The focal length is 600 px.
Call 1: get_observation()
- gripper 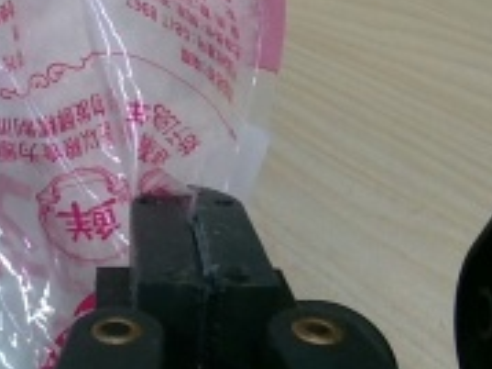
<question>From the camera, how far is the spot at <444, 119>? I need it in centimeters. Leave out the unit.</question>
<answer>29.1</answer>
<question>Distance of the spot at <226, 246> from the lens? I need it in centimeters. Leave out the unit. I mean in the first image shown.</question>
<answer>9.1</answer>
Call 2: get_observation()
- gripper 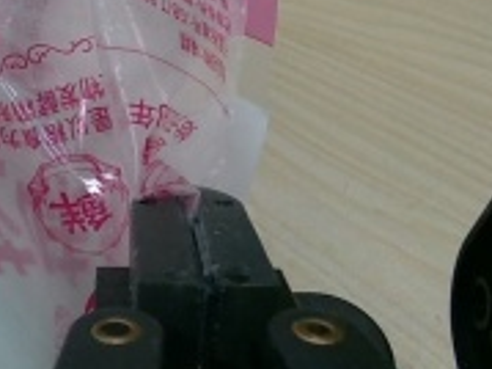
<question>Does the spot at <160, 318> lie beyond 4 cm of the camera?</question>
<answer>yes</answer>
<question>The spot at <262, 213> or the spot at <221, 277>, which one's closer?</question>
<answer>spot at <221, 277></answer>
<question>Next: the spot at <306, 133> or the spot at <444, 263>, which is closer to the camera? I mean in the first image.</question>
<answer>spot at <444, 263></answer>
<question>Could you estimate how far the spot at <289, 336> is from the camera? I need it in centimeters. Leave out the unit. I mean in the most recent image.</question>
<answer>7.2</answer>
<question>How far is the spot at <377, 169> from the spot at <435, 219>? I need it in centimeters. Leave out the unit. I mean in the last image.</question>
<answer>3.2</answer>
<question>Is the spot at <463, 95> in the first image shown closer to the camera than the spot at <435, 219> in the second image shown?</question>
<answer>no</answer>
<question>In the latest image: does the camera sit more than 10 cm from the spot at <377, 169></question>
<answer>yes</answer>
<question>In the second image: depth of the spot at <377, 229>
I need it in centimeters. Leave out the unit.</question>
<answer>25.5</answer>
